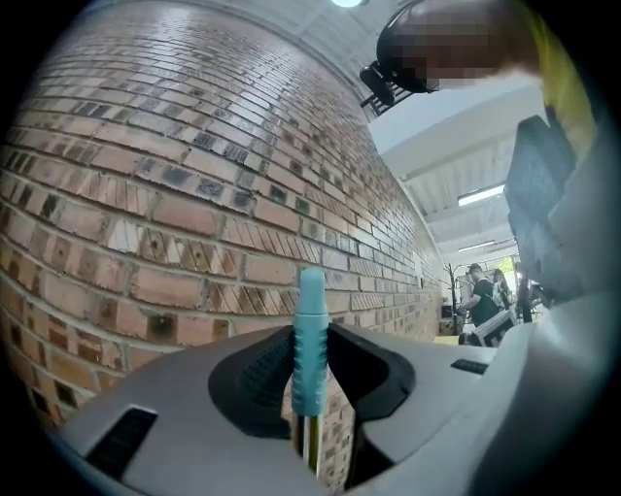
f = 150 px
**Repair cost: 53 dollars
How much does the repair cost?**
The repair costs 53 dollars.

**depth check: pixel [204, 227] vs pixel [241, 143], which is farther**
pixel [241, 143]

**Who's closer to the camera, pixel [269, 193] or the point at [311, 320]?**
point at [311, 320]

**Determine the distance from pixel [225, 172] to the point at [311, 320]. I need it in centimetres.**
32.3

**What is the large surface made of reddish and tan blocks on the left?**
A brick wall

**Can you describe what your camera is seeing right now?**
My gripper's black fingers are holding a slim light blue object upright in front of a patterned brick wall. On the right, someone in a yellow top is close by, and a few other people are farther back in a room with bright ceiling lights.

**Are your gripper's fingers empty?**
No, they are holding a light blue object.

